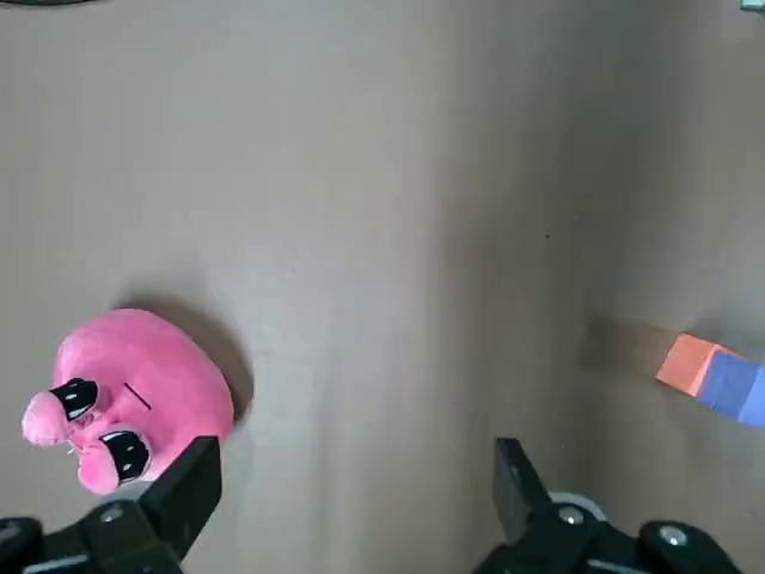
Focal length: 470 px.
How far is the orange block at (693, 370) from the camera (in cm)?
52.9
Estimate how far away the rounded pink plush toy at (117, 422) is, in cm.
45.1
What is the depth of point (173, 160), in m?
0.534
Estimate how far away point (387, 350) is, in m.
0.564
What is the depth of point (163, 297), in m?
0.554
